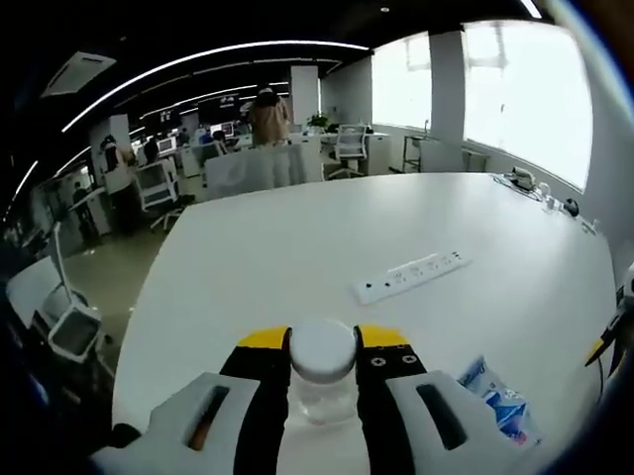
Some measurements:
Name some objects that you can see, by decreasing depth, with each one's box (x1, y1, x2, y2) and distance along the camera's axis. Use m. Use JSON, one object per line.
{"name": "green potted plant", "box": [307, 113, 329, 133], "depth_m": 3.110}
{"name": "white office chair", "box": [327, 125, 368, 179], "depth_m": 2.997}
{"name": "computer monitor", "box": [158, 138, 176, 153], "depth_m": 2.314}
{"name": "white office chair", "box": [135, 159, 182, 231], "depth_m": 1.801}
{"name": "white power strip", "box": [354, 251, 470, 305], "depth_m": 0.364}

